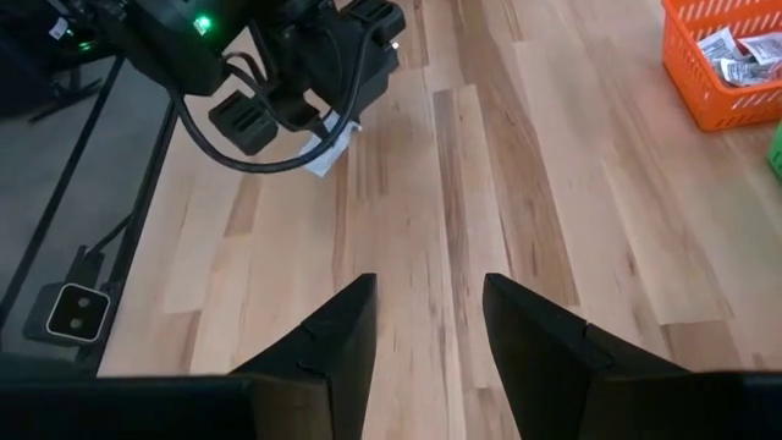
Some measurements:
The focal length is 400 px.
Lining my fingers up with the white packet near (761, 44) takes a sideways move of 286 mm right.
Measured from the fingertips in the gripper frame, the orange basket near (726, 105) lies 220 mm right, 34 mm up and 191 mm forward.
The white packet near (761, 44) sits 321 mm from the camera.
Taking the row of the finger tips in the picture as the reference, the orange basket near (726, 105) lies above it.
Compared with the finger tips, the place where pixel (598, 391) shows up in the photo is lower.
